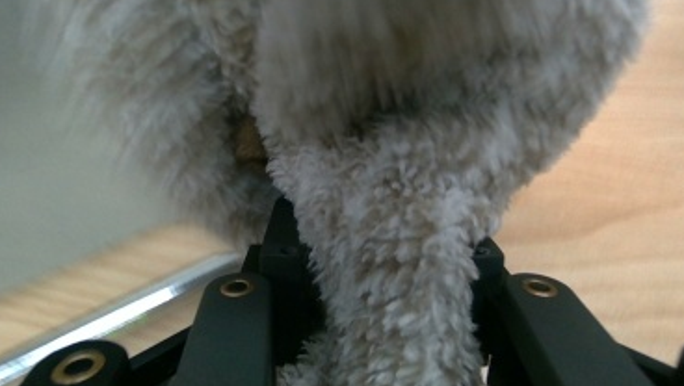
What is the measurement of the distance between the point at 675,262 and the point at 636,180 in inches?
1.45

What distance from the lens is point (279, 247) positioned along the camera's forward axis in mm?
76

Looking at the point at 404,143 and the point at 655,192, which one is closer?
the point at 404,143

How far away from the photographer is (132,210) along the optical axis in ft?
0.501

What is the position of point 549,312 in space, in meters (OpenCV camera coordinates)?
(0.033, 0.019, 0.065)

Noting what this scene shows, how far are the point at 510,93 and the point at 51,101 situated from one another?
0.210m

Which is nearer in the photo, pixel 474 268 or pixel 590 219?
pixel 474 268

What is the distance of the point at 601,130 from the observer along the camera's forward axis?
0.597 ft

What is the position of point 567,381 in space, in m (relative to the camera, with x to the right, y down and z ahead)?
(0.029, 0.024, 0.051)

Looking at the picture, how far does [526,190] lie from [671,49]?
0.142 meters

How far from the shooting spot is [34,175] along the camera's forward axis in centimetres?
16.3

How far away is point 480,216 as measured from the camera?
78mm

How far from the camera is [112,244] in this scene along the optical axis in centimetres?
14.3

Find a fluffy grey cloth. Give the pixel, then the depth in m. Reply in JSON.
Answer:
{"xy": [383, 166], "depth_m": 0.074}

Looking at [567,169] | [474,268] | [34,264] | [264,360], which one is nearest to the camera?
[264,360]

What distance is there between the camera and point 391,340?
64mm

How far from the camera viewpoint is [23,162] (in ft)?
0.551
